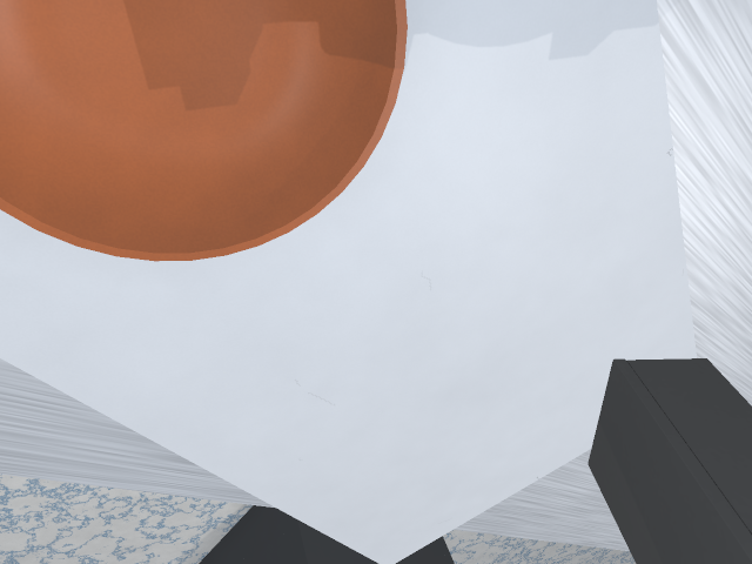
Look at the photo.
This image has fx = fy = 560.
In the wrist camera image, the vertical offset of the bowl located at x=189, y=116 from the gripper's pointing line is 1.7 centimetres up.
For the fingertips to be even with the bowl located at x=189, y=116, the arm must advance 11.6 centimetres.
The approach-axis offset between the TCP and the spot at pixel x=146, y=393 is 13.4 centimetres.
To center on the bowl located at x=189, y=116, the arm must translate left.
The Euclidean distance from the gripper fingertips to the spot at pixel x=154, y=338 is 16.5 centimetres.
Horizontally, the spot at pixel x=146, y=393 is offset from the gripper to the left.
